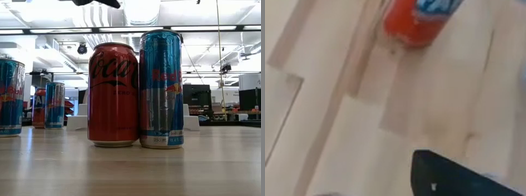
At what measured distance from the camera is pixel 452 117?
0.451 meters

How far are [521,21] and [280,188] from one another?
359 mm

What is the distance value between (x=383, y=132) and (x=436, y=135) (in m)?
0.055

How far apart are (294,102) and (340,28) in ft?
0.357

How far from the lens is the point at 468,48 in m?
0.500

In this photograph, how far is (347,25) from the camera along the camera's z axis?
460mm

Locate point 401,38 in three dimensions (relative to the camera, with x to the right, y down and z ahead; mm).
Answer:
(4, -65, 457)

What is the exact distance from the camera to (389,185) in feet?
1.290

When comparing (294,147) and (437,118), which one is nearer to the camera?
(294,147)

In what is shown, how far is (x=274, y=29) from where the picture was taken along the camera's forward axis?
428mm

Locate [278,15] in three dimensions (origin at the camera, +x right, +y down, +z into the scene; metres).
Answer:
(-0.130, -0.092, 0.437)

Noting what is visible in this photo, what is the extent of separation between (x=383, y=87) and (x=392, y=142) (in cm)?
6.2

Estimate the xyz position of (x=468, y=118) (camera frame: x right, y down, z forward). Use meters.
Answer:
(0.072, 0.022, 0.456)

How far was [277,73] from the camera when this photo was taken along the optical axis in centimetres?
40.6

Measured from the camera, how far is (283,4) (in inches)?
17.57

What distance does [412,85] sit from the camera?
45.2cm

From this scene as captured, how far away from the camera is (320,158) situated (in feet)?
1.251

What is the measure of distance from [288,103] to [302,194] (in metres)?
0.091

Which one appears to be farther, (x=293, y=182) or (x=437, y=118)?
(x=437, y=118)

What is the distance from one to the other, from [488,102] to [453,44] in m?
0.077
